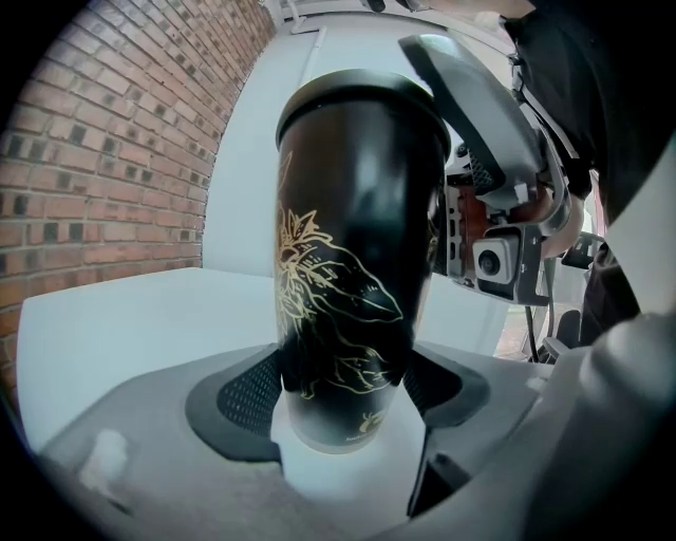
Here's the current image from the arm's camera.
Prompt: How far does the camera sit from the surface at (468, 168)?
Response: ~10 cm

Prompt: Point to the cup.
Response: (354, 232)

Prompt: Of the surface at (469, 196) and the surface at (448, 257), which is a longer way from the camera?
Response: The surface at (448, 257)

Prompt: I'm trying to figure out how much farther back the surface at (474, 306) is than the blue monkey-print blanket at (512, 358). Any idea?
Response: I don't see a blue monkey-print blanket.

